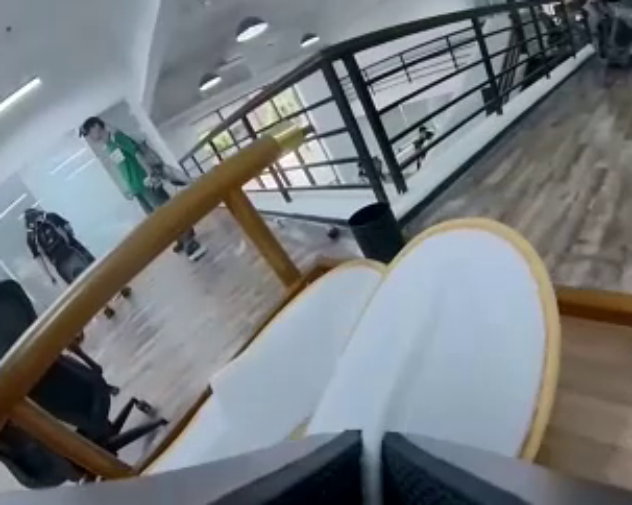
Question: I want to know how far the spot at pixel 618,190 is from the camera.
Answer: 1.04 m

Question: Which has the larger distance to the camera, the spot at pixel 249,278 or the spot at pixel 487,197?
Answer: The spot at pixel 249,278

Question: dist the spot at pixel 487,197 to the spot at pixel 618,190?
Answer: 0.68 m

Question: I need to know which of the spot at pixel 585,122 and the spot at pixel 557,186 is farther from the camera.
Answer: The spot at pixel 585,122

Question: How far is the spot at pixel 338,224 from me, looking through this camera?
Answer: 2.09 m

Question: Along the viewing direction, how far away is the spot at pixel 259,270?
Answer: 2.34 m

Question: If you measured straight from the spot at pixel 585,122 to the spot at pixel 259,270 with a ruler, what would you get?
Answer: 2.68 m

